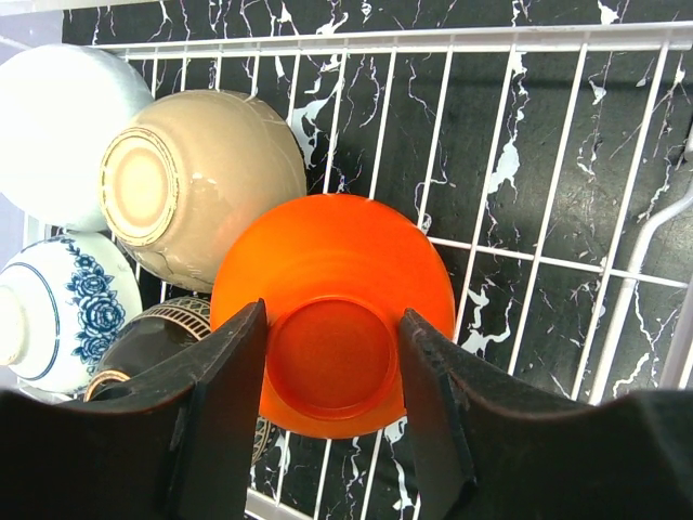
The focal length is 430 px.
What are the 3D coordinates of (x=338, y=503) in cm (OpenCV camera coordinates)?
(0.0, 15.8, 27.8)

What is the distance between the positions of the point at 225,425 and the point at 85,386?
23.4 cm

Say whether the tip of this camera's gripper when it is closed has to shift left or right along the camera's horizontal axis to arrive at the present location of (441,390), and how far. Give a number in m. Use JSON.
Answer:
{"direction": "right", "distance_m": 0.021}

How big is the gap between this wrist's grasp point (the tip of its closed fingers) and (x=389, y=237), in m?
0.039

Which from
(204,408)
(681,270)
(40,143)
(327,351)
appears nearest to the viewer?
(204,408)

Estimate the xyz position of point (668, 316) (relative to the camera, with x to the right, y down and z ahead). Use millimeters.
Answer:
(153, 25, 194)

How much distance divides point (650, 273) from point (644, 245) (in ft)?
0.116

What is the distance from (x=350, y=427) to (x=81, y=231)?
22.6 centimetres

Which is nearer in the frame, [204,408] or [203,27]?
[204,408]

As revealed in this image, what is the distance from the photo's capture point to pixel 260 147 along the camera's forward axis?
19.4 cm

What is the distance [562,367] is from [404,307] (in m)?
0.117

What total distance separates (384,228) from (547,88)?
119 mm

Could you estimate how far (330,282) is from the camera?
144 millimetres

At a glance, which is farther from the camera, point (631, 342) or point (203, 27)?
point (203, 27)

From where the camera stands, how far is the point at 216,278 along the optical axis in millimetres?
186

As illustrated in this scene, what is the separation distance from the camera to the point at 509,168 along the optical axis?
219mm

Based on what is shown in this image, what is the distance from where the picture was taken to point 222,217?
18.8cm

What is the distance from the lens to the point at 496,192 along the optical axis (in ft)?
0.732

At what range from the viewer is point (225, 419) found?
8.9cm

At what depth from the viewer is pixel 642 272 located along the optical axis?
0.647ft

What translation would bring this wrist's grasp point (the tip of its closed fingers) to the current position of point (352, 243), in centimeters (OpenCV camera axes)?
(0.7, -2.6, 0.7)

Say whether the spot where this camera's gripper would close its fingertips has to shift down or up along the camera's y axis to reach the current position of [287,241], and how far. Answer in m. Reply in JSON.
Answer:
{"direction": "up", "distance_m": 0.027}

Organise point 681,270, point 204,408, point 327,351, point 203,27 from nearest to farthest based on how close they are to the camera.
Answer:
1. point 204,408
2. point 327,351
3. point 681,270
4. point 203,27

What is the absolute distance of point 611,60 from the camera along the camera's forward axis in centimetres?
19.7

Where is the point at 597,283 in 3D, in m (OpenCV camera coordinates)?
(0.126, 0.010, 0.206)

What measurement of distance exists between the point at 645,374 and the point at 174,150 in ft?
0.785

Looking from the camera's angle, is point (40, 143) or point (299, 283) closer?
point (299, 283)
